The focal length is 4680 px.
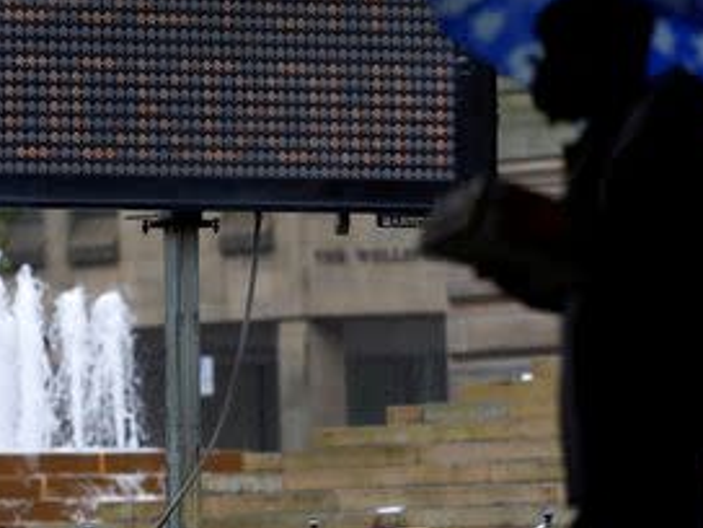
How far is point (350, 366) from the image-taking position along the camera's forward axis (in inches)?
2901

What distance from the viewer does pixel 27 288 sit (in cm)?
5392

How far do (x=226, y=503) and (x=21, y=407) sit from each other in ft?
49.9

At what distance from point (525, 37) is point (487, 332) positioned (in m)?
38.3

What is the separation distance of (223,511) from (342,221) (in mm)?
15763

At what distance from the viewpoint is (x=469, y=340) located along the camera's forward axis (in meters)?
50.2

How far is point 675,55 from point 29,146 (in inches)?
326

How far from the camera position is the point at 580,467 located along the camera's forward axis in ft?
33.7

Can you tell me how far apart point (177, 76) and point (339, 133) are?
2.50 feet

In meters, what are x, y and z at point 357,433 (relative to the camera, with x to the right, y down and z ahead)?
(0.05, 1.32, 36.44)

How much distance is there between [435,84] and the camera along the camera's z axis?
2020cm

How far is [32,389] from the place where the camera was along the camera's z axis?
5158 cm

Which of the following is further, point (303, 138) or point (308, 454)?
point (308, 454)

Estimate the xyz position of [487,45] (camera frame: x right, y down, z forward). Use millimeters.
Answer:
(343, -553, 11858)

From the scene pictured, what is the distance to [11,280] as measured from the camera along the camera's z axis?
245 feet

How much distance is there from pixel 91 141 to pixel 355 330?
54.1 m

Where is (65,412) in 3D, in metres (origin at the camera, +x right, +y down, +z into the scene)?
(-3.41, 1.78, 55.92)

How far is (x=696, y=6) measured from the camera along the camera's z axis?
10.8 meters

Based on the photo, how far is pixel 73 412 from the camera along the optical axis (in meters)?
54.7
